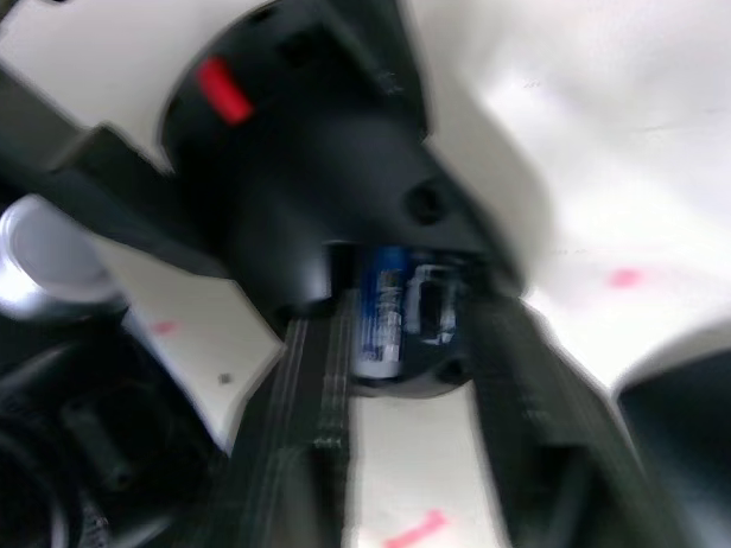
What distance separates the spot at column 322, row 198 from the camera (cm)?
9.8

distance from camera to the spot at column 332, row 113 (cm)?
9.9

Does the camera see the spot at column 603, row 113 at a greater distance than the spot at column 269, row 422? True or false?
true

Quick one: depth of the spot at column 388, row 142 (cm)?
9.8

